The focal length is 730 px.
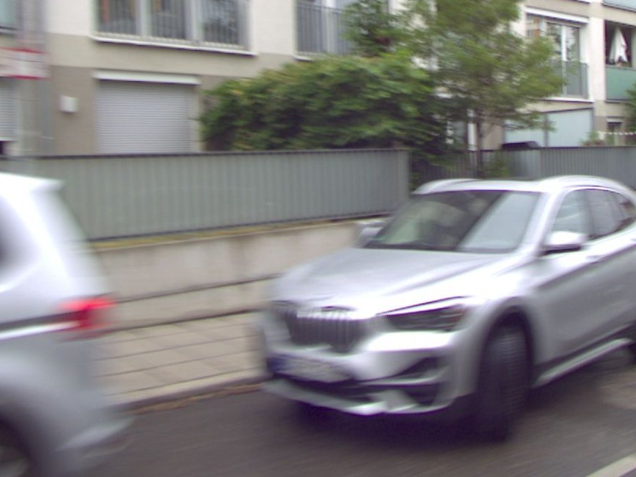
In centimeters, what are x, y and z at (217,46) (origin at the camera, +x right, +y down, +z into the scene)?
(-178, -331, 1292)

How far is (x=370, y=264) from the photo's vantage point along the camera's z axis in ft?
16.1

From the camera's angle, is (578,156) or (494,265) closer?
(494,265)

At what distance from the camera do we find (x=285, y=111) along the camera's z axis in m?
10.9

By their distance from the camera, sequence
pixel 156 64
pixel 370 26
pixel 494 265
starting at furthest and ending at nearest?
pixel 370 26, pixel 156 64, pixel 494 265

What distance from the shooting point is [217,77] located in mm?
12978

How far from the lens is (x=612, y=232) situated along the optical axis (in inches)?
232

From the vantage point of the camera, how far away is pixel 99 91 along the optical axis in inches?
468

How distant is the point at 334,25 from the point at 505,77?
4.28 metres

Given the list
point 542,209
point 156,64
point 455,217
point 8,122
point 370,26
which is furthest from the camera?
point 370,26

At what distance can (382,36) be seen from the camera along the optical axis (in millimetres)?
13003

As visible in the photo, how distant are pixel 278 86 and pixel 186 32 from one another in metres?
3.08

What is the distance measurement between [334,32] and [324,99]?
5.19 m

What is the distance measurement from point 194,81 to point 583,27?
13.0 m

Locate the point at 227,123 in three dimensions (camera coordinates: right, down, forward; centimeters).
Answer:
(-159, -195, 1284)

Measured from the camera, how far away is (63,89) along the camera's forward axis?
37.1 feet

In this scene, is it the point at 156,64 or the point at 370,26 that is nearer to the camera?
the point at 156,64

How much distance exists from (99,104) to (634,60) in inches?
715

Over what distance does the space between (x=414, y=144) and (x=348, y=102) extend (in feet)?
9.37

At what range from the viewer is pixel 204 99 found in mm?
12863

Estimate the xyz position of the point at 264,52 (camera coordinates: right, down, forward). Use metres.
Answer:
(-1.00, -3.36, 13.60)

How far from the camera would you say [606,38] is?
69.2 ft

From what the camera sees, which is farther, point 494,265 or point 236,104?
point 236,104
